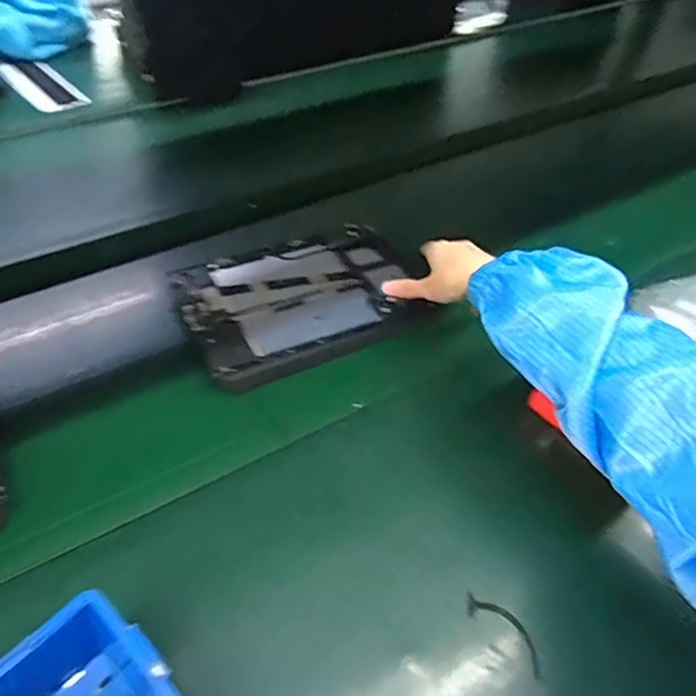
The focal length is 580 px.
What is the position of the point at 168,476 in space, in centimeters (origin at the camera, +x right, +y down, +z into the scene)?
(-15.3, 10.6, 47.4)

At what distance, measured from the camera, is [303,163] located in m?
0.91

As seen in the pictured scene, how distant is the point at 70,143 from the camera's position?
831 millimetres

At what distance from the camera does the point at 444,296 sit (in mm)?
524

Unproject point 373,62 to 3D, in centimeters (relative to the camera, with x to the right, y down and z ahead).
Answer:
(4.0, -52.4, 104.4)

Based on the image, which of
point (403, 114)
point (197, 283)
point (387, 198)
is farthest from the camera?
point (403, 114)

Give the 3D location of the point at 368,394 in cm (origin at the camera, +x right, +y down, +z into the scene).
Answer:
(1.5, 4.1, 54.5)

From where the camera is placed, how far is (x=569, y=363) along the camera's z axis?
0.42 m

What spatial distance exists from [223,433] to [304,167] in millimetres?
549

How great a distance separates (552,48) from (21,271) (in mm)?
1136

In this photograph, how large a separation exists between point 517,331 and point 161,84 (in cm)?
74.7

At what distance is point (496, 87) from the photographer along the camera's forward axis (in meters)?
1.19

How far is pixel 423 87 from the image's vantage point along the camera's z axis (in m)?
1.10

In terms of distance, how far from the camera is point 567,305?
16.84 inches

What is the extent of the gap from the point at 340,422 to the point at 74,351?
0.27 meters

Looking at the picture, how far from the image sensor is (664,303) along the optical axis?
0.62 m

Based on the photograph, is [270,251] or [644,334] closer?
[644,334]

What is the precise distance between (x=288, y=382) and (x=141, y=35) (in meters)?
0.66

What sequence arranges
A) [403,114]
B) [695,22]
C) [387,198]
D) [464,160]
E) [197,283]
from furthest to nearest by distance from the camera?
1. [695,22]
2. [403,114]
3. [464,160]
4. [387,198]
5. [197,283]

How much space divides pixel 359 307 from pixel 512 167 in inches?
16.89

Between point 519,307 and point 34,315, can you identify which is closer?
point 519,307

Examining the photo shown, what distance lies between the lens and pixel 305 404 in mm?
532

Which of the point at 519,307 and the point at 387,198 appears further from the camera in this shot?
the point at 387,198
